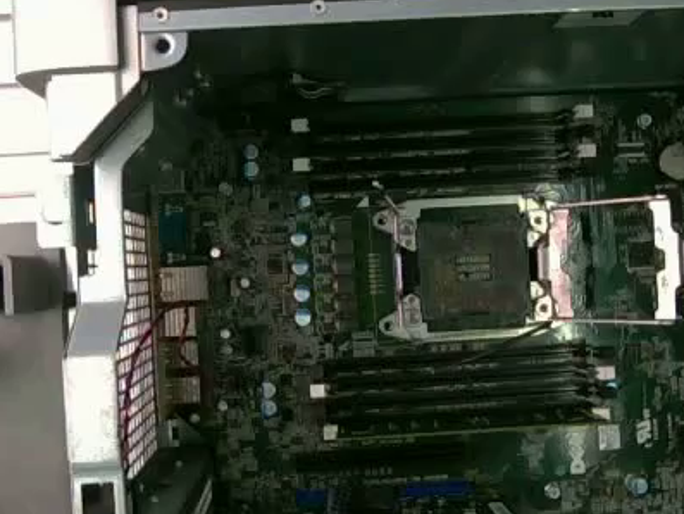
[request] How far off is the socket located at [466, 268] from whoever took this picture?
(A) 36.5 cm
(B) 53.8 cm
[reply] A
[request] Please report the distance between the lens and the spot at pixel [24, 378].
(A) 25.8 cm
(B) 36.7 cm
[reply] B
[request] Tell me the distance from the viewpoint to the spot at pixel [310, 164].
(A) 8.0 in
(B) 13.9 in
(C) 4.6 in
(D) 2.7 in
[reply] B
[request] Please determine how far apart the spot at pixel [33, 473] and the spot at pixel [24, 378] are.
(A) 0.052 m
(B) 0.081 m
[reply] A
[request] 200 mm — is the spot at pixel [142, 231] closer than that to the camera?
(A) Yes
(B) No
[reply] B
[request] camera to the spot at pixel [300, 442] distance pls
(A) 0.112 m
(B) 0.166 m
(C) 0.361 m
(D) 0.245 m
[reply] C
